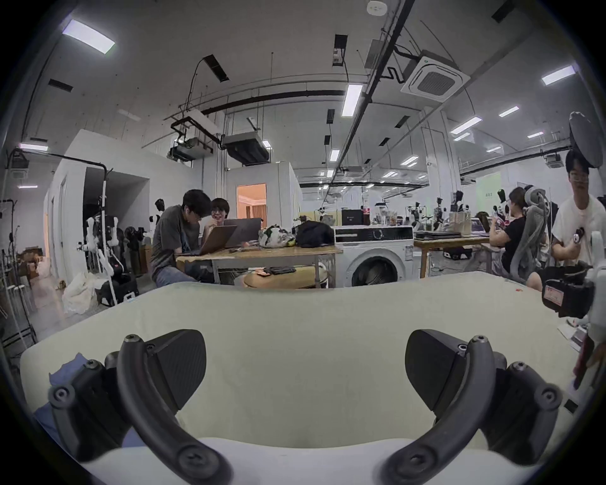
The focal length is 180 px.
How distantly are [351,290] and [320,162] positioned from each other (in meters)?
8.187

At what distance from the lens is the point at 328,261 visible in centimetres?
120.9

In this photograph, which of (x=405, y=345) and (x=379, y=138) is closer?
(x=405, y=345)

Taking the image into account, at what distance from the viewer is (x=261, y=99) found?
2.986 meters

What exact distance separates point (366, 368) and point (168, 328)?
1.928ft

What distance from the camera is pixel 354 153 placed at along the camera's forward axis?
7808 mm

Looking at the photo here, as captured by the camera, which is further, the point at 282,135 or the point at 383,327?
the point at 282,135

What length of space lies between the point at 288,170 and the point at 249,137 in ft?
6.293

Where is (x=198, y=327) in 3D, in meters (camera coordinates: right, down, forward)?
(-0.339, 0.272, 0.476)

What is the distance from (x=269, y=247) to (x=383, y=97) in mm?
6454

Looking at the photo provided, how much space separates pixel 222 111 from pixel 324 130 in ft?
14.302

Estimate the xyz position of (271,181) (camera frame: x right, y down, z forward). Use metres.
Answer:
(-1.066, -2.105, 5.832)

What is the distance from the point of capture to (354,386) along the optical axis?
269mm

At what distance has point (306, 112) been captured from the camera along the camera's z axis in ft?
18.333

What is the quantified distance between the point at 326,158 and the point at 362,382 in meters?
8.786

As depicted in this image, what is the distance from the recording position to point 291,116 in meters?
5.763

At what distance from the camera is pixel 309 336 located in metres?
0.464

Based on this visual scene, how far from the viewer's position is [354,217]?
732.1 cm

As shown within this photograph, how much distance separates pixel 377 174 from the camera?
305.64 inches

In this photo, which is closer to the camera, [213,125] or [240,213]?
[213,125]

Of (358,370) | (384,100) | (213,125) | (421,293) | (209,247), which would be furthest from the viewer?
(384,100)

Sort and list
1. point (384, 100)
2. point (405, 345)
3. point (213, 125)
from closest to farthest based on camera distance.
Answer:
point (405, 345) → point (213, 125) → point (384, 100)

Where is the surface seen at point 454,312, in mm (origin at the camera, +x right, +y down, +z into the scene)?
(525, 240, 447)
